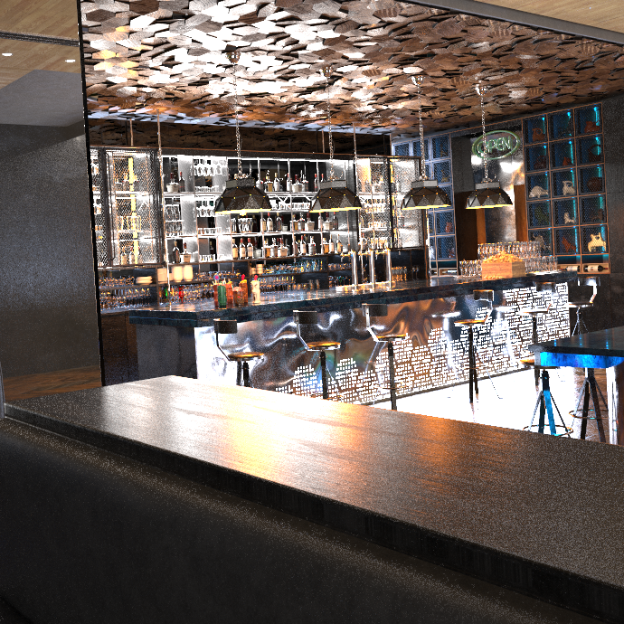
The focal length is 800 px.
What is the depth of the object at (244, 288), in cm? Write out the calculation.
Edges: (242, 274), (245, 306)
True size ≈ 30.4 cm
Size in the image = √((245 - 242)² + (306 - 274)²) = 32 px
Depth = focal length × true size / size in the image = 800 × 30.4 / 32 = 760.0 cm
